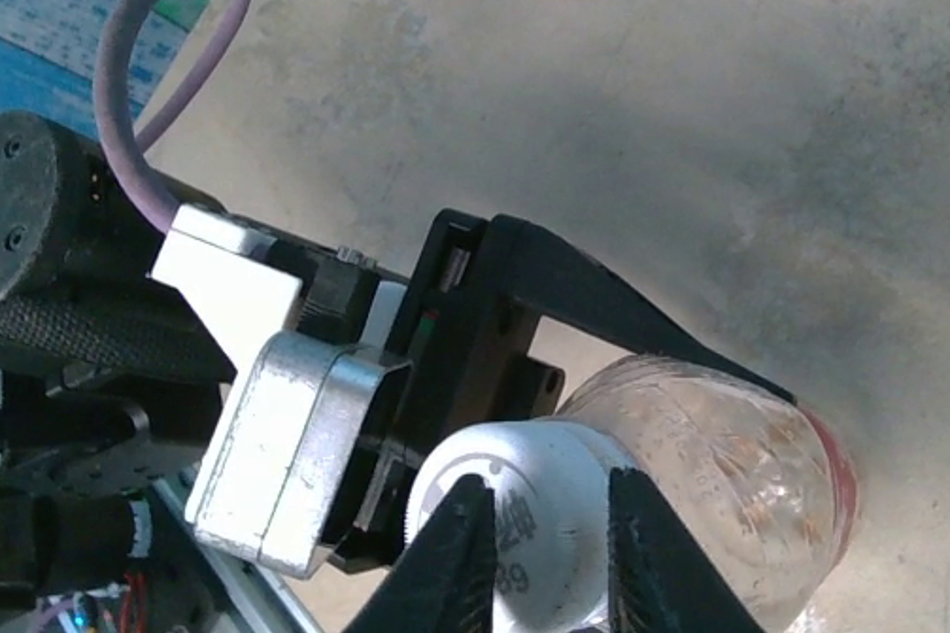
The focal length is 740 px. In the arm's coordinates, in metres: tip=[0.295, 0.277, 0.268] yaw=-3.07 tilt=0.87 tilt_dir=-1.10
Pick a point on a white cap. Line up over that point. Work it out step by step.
White cap: at (542, 524)
Where the gripper would land: (558, 510)
Offset right in the picture: about -0.002 m
Offset up in the picture: about -0.002 m
Picture right, in the arm's axes = (cos(yaw), sin(yaw)) = (cos(-3.07), sin(-3.07)) = (-0.997, -0.072)
Picture up, in the arm's axes = (-sin(yaw), cos(yaw)) = (0.072, -0.997)
Move = offset right * picture right + offset up * picture up = -0.002 * (-0.997, -0.072) + (-0.002) * (0.072, -0.997) = (0.002, 0.002) m
Goal = tip + move = (0.295, 0.277) + (0.002, 0.002) = (0.297, 0.279) m
Length of the move = sqrt(0.002^2 + 0.002^2) = 0.003 m
Lined up before moving (within 0.02 m)? 0.003 < 0.02, so yes
